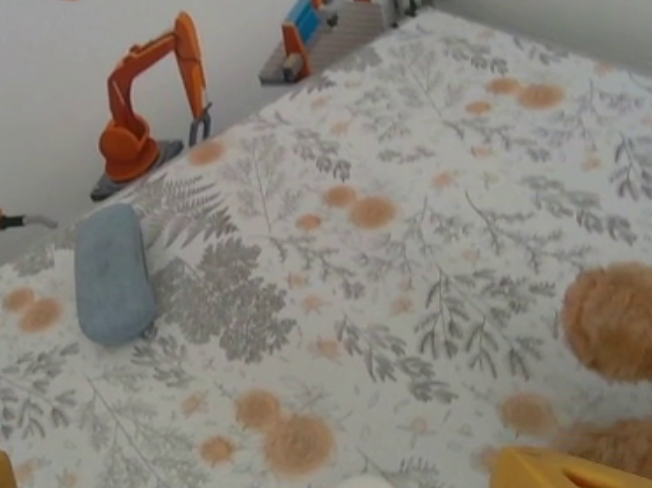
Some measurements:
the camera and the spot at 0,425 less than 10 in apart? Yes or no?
no
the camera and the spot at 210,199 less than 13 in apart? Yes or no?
no
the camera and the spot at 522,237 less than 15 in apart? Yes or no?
no
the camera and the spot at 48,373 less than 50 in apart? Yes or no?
yes
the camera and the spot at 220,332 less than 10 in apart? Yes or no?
no
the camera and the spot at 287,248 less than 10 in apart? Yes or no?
no
